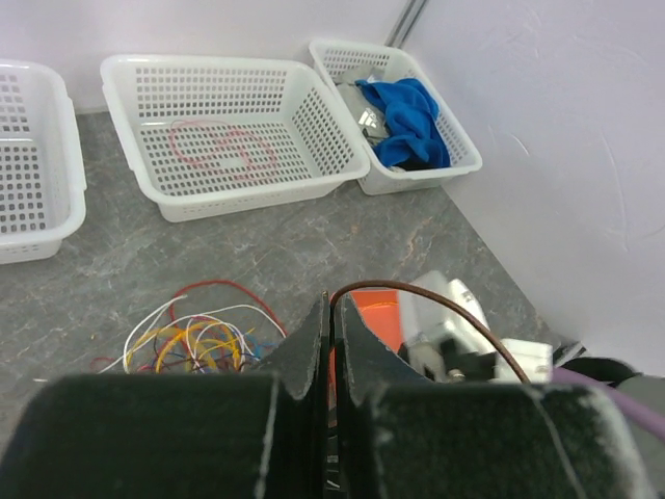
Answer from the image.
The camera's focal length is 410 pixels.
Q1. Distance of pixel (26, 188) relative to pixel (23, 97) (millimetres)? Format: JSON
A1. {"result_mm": 117}

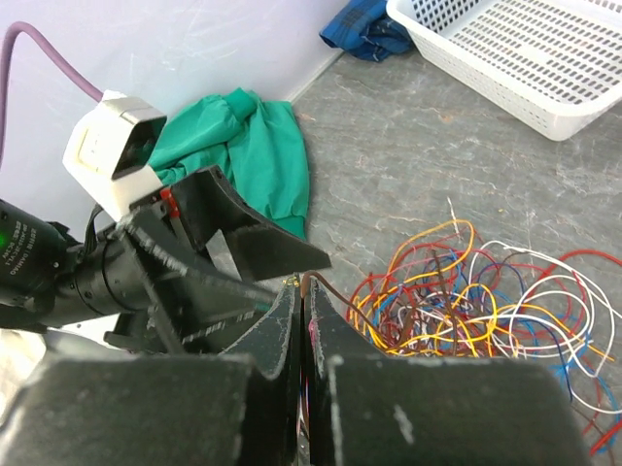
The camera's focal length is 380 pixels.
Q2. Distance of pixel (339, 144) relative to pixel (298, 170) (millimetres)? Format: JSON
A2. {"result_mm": 90}

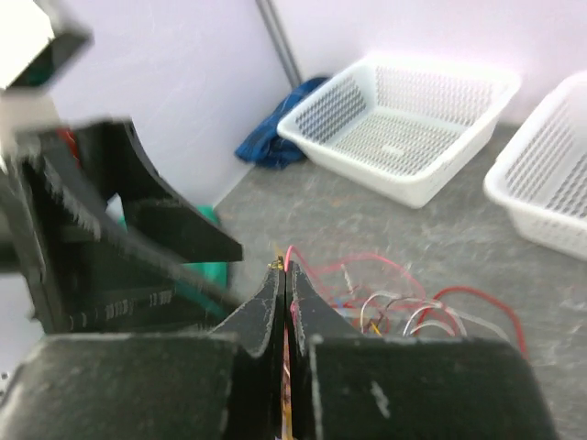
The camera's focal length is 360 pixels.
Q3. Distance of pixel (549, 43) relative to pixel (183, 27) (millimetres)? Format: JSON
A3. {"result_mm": 630}

